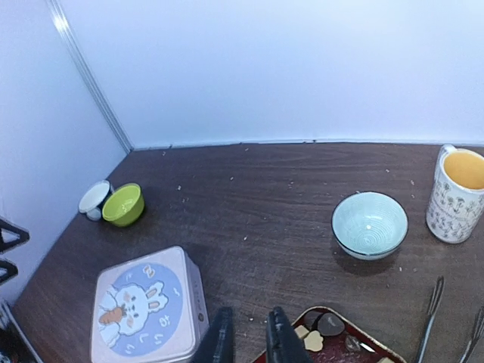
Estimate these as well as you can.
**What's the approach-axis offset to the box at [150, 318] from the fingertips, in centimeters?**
Approximately 14.6 centimeters.

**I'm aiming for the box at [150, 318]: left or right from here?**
Pretty sure it's left.

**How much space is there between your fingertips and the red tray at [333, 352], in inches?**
10.0 inches, roughly.

